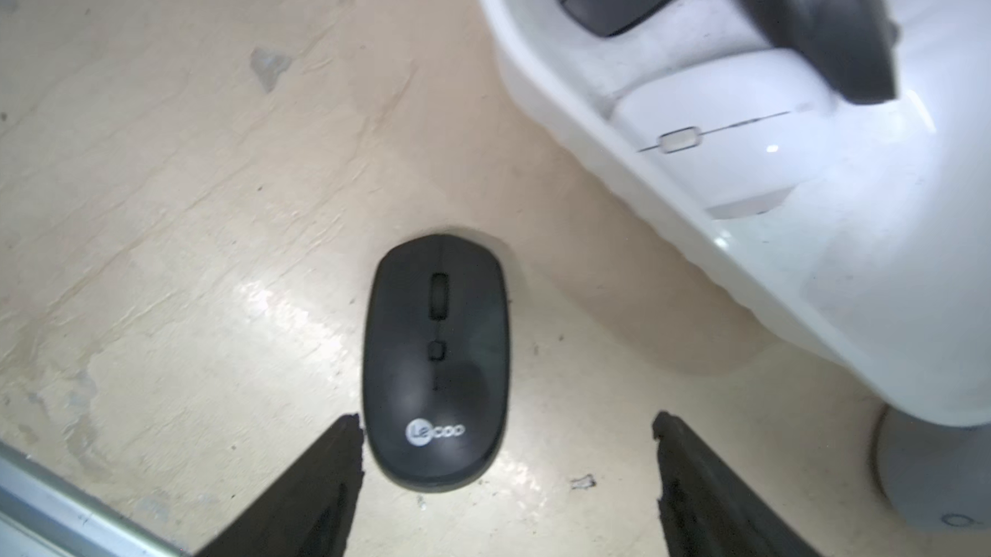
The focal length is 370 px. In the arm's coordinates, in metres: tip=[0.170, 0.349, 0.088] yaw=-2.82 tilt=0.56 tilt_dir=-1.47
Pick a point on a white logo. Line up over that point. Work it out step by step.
White logo: at (422, 431)
Where the gripper would land: (494, 378)
Error right in the picture: about -0.028 m
Error up in the picture: about -0.016 m
Picture right, in the arm's axes = (cos(yaw), sin(yaw)) = (cos(-2.82), sin(-2.82)) = (-0.949, -0.316)
Picture up, in the arm's axes = (-sin(yaw), cos(yaw)) = (0.316, -0.949)
Move = error right * picture right + error up * picture up = -0.028 * (-0.949, -0.316) + (-0.016) * (0.316, -0.949) = (0.022, 0.024) m
Goal = tip + move = (0.170, 0.349) + (0.022, 0.024) = (0.192, 0.373) m
Length of the move = sqrt(0.022^2 + 0.024^2) = 0.033 m
Already lined up (within 0.02 m)? 0.033 >= 0.02, so no
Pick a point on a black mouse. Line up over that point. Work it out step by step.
Black mouse: at (436, 329)
Where the gripper would land: (494, 378)
Error right in the picture: about -0.022 m
Error up in the picture: about 0.018 m
Picture right, in the arm's axes = (cos(yaw), sin(yaw)) = (cos(-2.82), sin(-2.82)) = (-0.949, -0.316)
Picture up, in the arm's axes = (-sin(yaw), cos(yaw)) = (0.316, -0.949)
Move = error right * picture right + error up * picture up = -0.022 * (-0.949, -0.316) + 0.018 * (0.316, -0.949) = (0.027, -0.010) m
Goal = tip + move = (0.170, 0.349) + (0.027, -0.010) = (0.197, 0.339) m
Length of the move = sqrt(0.027^2 + (-0.010)^2) = 0.029 m
Already lined up (within 0.02 m)? 0.029 >= 0.02, so no
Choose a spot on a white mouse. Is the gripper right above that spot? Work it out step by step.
White mouse: at (732, 122)
Where the gripper would land: (494, 378)
Error right in the picture: about 0.098 m
Error up in the picture: about 0.097 m
Picture right, in the arm's axes = (cos(yaw), sin(yaw)) = (cos(-2.82), sin(-2.82)) = (-0.949, -0.316)
Picture up, in the arm's axes = (-sin(yaw), cos(yaw)) = (0.316, -0.949)
Move = error right * picture right + error up * picture up = 0.098 * (-0.949, -0.316) + 0.097 * (0.316, -0.949) = (-0.062, -0.123) m
Goal = tip + move = (0.170, 0.349) + (-0.062, -0.123) = (0.108, 0.226) m
Length of the move = sqrt((-0.062)^2 + (-0.123)^2) = 0.138 m
Lined up (within 0.02 m)? 0.138 >= 0.02, so no
